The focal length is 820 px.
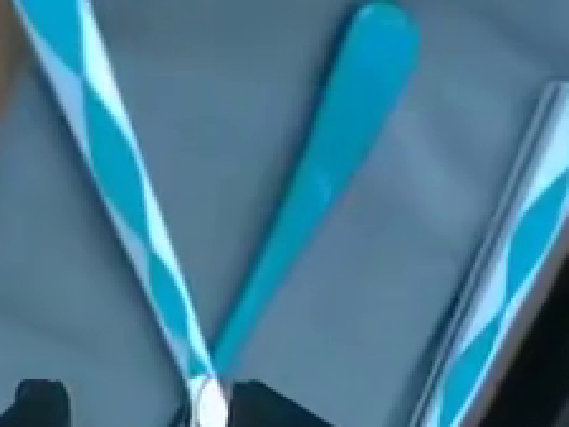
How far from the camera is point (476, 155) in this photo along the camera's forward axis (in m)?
0.211

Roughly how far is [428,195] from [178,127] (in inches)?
2.53

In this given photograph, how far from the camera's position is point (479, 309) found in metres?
0.216

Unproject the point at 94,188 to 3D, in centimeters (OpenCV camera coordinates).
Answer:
(-4.1, -0.6, 17.5)

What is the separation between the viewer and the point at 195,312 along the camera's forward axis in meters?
0.190

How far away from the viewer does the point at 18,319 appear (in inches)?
6.93

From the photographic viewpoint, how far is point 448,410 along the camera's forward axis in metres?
0.221

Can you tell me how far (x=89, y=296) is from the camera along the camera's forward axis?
0.594ft

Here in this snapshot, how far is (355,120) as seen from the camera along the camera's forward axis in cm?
19.5

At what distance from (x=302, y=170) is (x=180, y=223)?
0.030 meters

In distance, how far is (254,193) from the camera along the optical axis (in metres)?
0.191

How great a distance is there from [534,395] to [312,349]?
0.064 meters

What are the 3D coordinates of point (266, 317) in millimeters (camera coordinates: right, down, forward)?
(-5, 25, 199)

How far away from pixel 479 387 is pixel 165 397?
8.7cm

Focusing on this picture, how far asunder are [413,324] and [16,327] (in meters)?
0.098

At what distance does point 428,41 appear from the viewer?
0.200 meters

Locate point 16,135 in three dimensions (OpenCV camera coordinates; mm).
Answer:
(-56, -17, 167)

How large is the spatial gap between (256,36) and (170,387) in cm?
8.2
